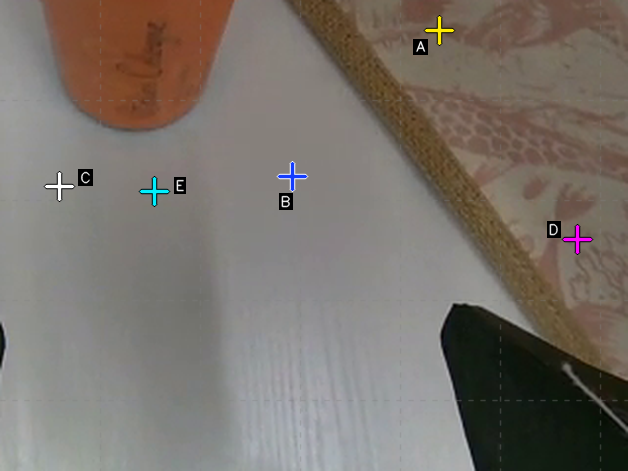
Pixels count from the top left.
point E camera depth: 277 mm
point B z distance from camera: 290 mm
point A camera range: 272 mm
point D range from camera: 275 mm
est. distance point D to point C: 183 mm
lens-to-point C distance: 269 mm
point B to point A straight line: 74 mm
